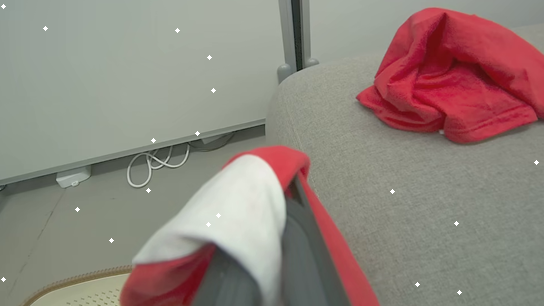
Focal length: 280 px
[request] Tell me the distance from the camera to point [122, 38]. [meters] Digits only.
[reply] 0.630
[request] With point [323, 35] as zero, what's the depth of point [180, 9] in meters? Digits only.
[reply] -0.104
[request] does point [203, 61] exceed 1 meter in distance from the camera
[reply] no
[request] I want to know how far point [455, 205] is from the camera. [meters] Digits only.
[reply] 0.220
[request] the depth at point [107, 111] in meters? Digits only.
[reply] 0.737
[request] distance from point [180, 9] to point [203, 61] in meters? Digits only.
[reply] 0.130
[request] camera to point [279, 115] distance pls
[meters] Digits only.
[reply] 0.425
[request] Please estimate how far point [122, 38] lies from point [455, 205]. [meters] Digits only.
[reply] 0.714
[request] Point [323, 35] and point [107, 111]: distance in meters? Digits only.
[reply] 0.611
